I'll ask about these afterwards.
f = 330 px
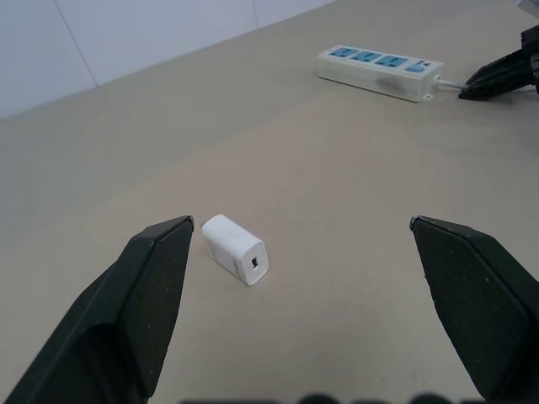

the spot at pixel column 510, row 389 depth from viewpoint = 63 mm
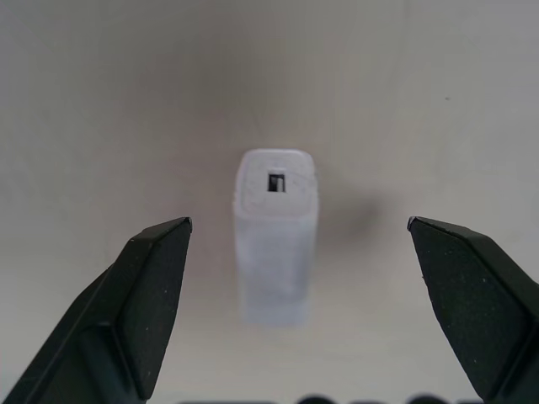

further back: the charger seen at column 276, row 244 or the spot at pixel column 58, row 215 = the spot at pixel column 58, row 215
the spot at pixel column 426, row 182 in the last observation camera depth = 113 mm
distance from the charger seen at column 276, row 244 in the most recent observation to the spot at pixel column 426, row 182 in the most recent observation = 57 mm
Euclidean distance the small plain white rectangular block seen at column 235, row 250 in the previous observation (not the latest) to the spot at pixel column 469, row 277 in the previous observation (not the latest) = 156 mm
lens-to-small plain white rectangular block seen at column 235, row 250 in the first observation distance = 214 mm
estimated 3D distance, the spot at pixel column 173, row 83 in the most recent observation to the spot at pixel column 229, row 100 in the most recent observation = 16 mm
